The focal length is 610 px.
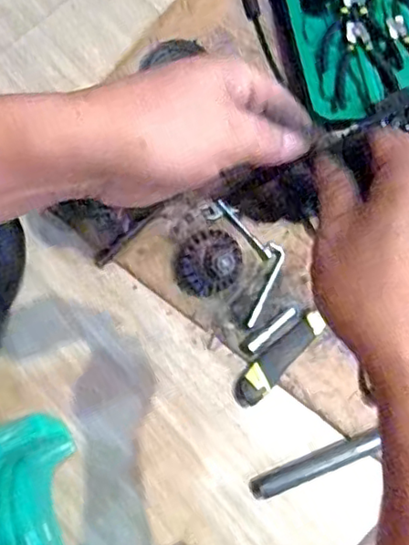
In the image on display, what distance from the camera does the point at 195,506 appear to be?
2.379 feet

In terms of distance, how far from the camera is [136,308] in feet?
2.573

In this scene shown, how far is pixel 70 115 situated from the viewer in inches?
10.42

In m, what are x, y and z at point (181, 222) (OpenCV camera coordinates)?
(-0.031, -0.066, 0.808)

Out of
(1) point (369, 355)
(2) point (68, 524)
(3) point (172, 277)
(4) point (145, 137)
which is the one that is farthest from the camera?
(3) point (172, 277)

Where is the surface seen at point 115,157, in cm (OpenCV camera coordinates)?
(-3.9, -5.1, 26.7)

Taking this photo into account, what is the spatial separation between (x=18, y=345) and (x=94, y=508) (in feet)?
0.720

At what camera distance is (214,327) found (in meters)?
0.769

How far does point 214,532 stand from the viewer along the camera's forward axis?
716 millimetres

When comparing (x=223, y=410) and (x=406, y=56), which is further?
(x=406, y=56)

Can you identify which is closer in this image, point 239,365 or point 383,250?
point 383,250

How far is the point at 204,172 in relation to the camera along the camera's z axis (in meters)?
0.282

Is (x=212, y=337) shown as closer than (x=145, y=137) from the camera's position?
No

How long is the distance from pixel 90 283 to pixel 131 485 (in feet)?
0.848

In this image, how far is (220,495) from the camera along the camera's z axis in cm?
72.9

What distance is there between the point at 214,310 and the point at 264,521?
0.265m

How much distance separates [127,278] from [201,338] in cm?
12.5

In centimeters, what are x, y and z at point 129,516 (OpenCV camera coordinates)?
(-9.0, 29.3, 71.8)

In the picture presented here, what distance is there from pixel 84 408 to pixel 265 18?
0.606 metres

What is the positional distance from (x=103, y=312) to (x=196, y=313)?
0.120m

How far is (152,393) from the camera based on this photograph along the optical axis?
2.497 feet

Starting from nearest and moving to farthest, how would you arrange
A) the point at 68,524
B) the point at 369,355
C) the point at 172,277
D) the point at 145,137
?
the point at 369,355 → the point at 145,137 → the point at 68,524 → the point at 172,277

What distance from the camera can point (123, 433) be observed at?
749 mm
